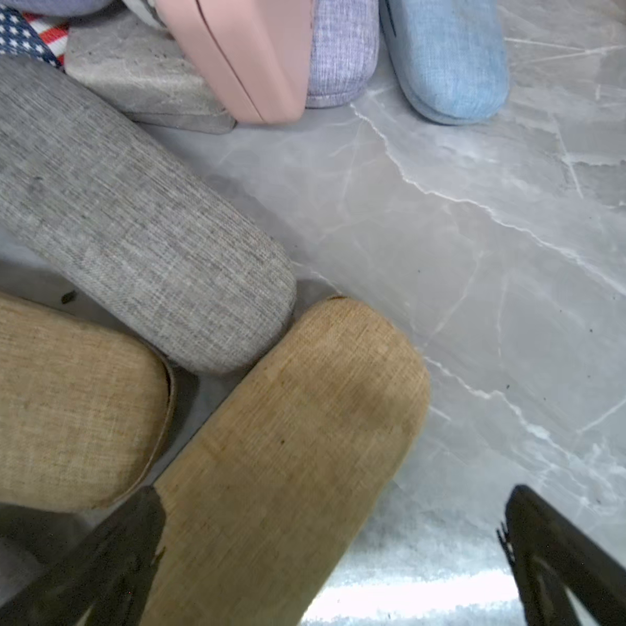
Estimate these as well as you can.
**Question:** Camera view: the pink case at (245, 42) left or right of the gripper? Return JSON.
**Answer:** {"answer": "left"}

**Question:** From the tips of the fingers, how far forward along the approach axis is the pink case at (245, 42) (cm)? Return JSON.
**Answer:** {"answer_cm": 6.4}

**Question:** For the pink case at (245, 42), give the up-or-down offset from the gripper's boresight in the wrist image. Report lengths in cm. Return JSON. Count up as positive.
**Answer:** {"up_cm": 10.7}

